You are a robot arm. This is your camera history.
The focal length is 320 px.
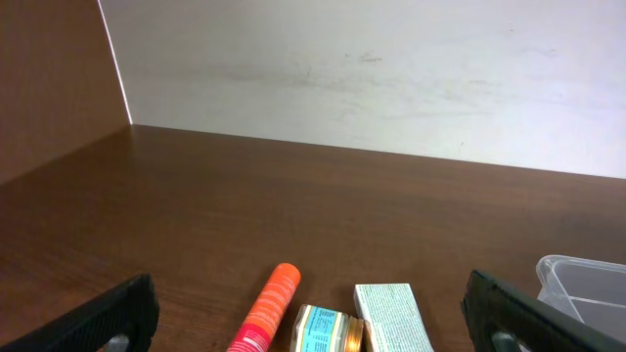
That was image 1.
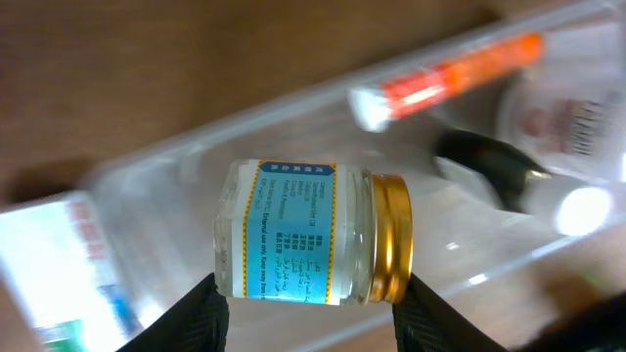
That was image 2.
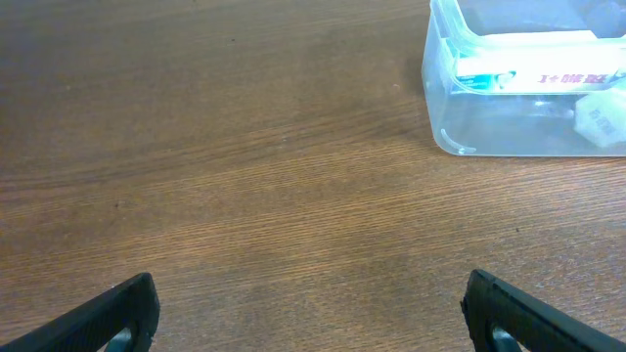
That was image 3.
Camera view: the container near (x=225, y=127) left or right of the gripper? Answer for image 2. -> left
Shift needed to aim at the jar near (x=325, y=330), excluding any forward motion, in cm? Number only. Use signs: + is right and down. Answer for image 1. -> (0.9, 13.7)
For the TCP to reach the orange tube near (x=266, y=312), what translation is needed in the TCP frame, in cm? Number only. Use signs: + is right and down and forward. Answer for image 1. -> (-3.9, 14.3, 11.4)
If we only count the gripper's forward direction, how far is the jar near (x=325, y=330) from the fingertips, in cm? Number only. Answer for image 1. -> 9.2
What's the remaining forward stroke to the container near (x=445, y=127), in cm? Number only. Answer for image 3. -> 18.1
